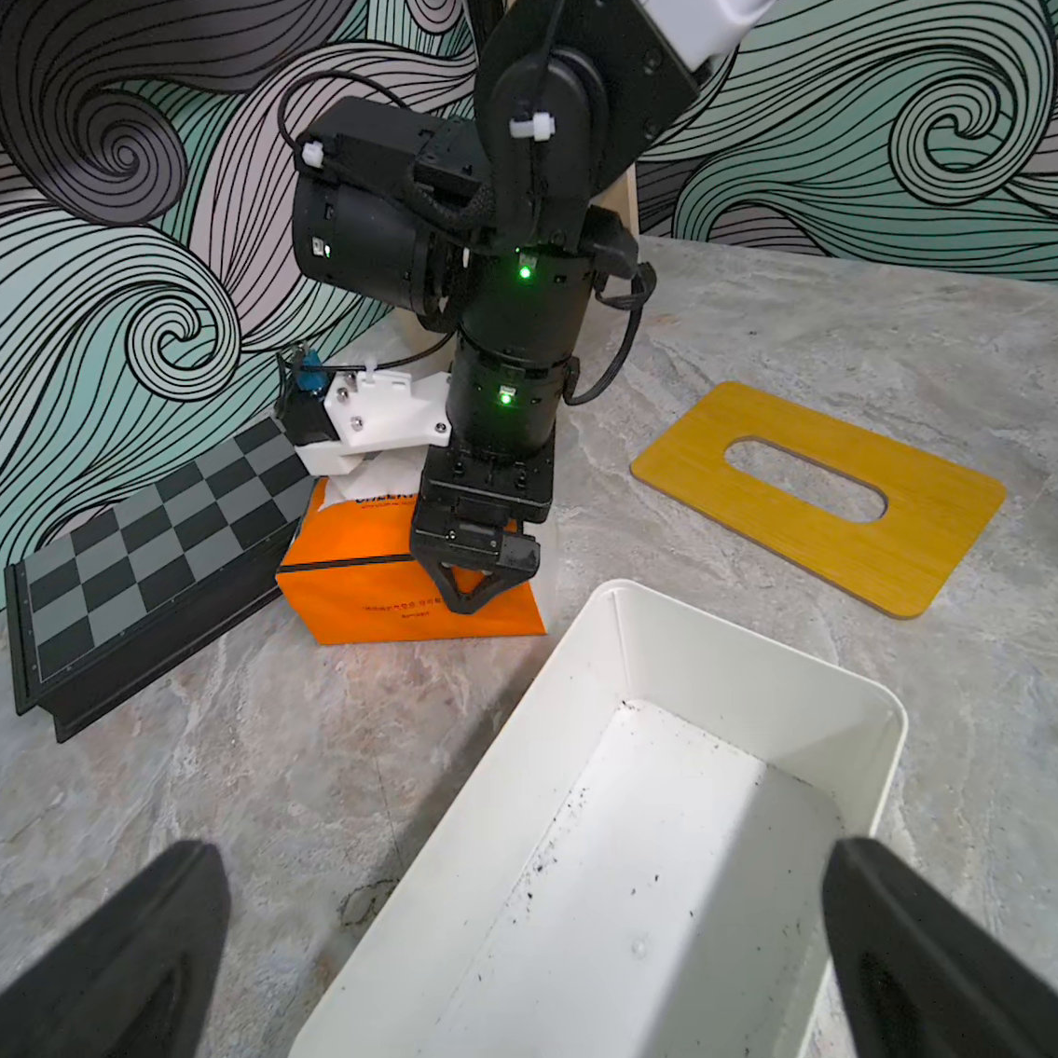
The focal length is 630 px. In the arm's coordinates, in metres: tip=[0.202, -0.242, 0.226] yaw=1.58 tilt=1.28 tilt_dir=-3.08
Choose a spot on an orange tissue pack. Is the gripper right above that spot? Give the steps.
Orange tissue pack: at (385, 590)
Spot straight below the gripper: below the image
Offset right in the image ≈ -0.117 m
Offset up in the image ≈ 0.208 m
Image right, in the arm's axes = (cos(yaw), sin(yaw)) = (cos(1.58), sin(1.58)) = (-0.009, 1.000)
Image up, in the arm's axes = (-sin(yaw), cos(yaw)) = (-1.000, -0.009)
Move = offset right × image right + offset up × image up = -0.117 × (-0.009, 1.000) + 0.208 × (-1.000, -0.009) = (-0.207, -0.119) m
Goal = tip + move = (0.202, -0.242) + (-0.207, -0.119) = (-0.005, -0.361) m
Length of the move = √((-0.207)² + (-0.119)²) = 0.239 m
Lined up (within 0.02 m)? 0.239 ≥ 0.02, so no
